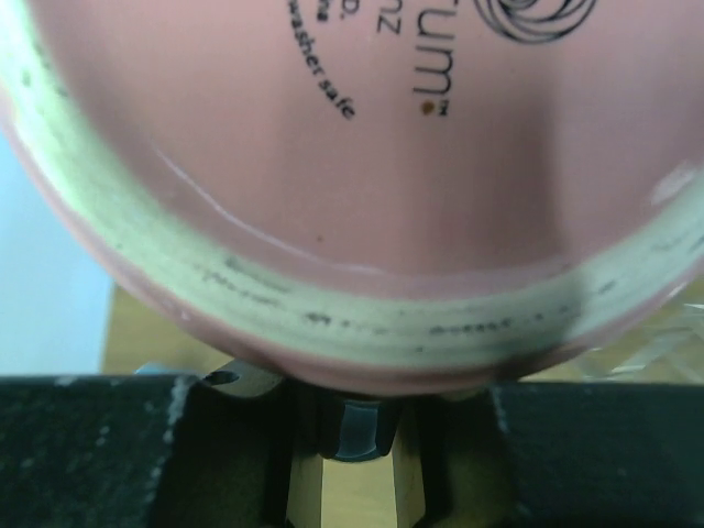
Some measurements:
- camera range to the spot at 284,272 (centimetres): 6.4
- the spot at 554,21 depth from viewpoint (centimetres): 6.1
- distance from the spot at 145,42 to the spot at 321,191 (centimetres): 3.3
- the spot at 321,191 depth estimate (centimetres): 6.5
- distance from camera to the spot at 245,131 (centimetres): 6.4
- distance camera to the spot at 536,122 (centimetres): 6.4
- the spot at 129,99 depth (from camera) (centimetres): 6.3
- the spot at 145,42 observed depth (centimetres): 6.2
